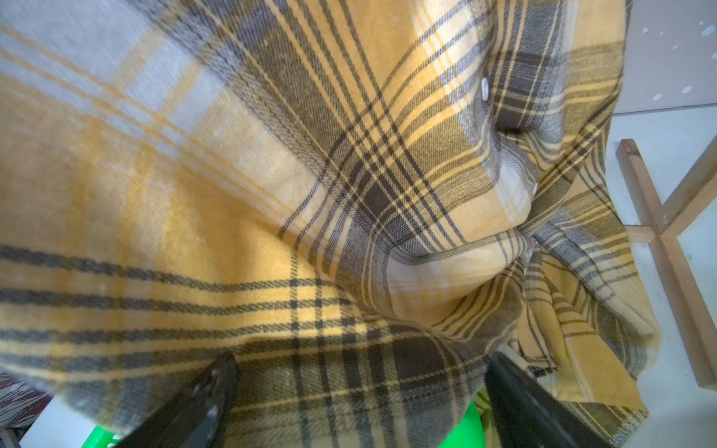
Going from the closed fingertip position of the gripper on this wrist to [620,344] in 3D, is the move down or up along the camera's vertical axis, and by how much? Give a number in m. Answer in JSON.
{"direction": "down", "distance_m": 0.051}

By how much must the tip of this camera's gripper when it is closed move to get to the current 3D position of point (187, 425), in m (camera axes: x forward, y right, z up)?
(-0.027, -0.047, -0.001)

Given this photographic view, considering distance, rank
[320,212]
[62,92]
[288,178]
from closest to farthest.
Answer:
1. [62,92]
2. [288,178]
3. [320,212]

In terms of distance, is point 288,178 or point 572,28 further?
point 572,28

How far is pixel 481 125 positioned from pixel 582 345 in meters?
0.204

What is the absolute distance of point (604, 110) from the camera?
20.2cm

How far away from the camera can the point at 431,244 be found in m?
0.214

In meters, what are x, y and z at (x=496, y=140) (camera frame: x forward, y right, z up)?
(0.188, 0.103, 0.056)

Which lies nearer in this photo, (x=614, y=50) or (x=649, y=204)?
(x=614, y=50)

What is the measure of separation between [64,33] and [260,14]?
0.180 feet

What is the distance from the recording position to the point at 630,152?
1.059 feet

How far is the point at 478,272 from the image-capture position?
0.225m

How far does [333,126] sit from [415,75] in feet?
0.184

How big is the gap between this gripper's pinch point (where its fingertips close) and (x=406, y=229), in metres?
0.123

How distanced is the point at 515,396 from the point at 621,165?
0.419 m

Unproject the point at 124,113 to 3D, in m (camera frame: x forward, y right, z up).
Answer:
(0.077, -0.072, 0.031)

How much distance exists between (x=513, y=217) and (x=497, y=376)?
162mm

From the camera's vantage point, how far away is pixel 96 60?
7.0 cm

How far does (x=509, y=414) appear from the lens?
0.076 meters

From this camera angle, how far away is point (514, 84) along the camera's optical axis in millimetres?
177

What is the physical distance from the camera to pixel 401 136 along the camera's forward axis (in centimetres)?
16.2

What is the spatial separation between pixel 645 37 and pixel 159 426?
0.609 m

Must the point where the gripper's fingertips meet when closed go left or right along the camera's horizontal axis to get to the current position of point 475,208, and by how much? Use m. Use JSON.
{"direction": "right", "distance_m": 0.091}

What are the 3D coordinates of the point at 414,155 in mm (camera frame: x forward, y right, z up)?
(171, 38, 42)

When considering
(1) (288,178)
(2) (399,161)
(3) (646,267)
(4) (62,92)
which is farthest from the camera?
(3) (646,267)

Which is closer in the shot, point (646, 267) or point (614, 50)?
point (614, 50)

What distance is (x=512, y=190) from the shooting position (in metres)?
0.199
